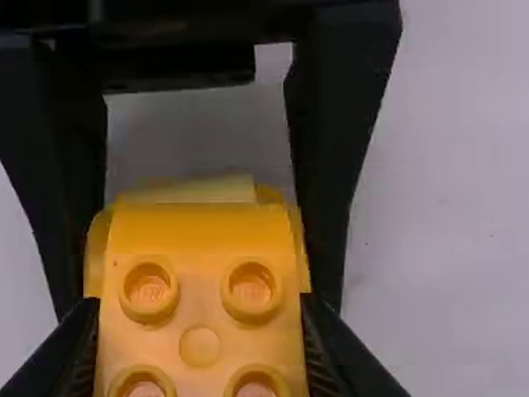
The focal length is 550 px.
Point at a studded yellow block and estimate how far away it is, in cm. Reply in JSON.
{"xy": [196, 272], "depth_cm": 8.8}
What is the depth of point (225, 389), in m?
0.075
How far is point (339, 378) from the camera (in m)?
0.069
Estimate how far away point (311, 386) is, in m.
0.085
